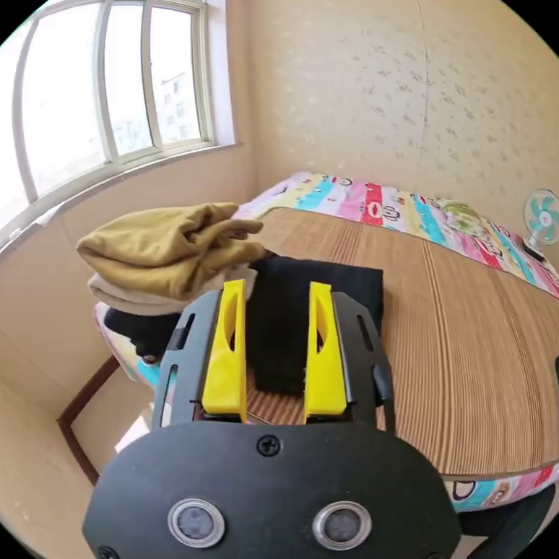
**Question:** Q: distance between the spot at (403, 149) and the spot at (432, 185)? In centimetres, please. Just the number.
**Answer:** 36.8

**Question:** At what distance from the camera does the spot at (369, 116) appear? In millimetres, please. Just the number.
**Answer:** 1149

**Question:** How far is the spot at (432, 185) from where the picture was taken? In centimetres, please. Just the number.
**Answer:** 122.7

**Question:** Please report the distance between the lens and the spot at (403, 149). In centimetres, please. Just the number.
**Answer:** 118.0

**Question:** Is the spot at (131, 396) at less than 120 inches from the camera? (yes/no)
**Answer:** Yes.

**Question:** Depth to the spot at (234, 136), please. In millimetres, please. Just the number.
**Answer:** 1519

